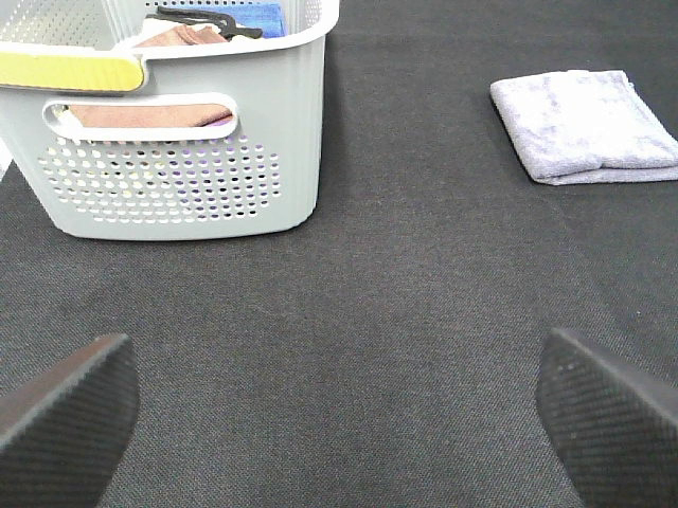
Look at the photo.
Q1. How long would a straight line from the surface at (512,474) to the surface at (641,47) be?
A1. 0.555 m

Q2. Along the viewing direction, how far away is the surface at (657,249)?
A2. 0.444 m

Q3. whats closer to the camera the surface at (641,47) or the surface at (627,487)
A3. the surface at (627,487)

Q4. Find the distance between the surface at (512,474) and the camera.
A4. 0.326 m

Q5. What depth would a depth sensor at the camera report for the surface at (69,212)?
A5. 0.398 m

Q6. the surface at (592,433) or the surface at (467,288) nearer to camera
A6. the surface at (592,433)

Q7. Work out how far the surface at (592,433) is from the surface at (627,487).
A7. 0.011 m

Q8. What distance separates the surface at (69,212) from the surface at (657,249)?
A8. 0.475 m

